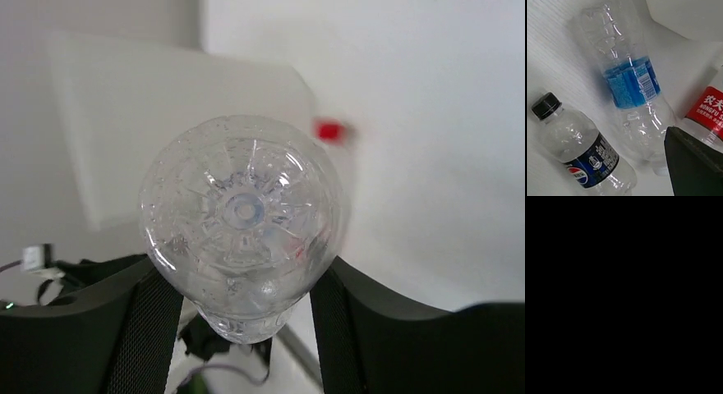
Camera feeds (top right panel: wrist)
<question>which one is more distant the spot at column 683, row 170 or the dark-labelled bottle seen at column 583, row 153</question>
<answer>dark-labelled bottle seen at column 583, row 153</answer>
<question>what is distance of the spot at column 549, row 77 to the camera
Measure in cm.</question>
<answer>34.4</answer>
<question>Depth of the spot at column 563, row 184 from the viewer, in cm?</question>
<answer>37.0</answer>
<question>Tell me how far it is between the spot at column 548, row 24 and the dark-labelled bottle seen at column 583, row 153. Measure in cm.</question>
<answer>15.4</answer>
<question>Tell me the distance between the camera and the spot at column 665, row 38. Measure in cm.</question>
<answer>39.8</answer>
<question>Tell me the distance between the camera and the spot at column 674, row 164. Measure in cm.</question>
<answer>13.5</answer>
